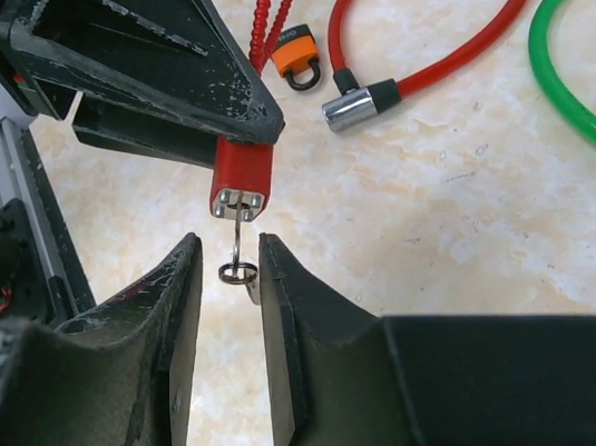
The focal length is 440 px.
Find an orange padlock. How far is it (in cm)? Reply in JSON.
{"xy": [294, 56], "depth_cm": 41.1}
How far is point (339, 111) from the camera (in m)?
0.351
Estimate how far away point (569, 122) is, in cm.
27.8
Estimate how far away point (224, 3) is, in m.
0.557
